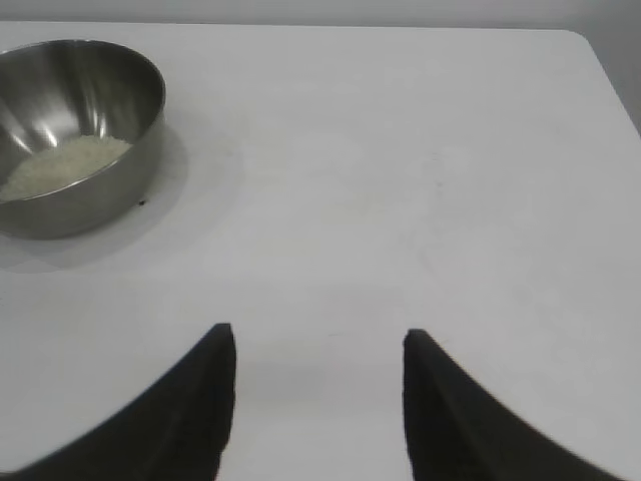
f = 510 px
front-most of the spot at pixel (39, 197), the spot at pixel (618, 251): spot at pixel (39, 197)
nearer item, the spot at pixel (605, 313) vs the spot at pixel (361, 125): spot at pixel (605, 313)
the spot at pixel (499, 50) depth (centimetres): 60
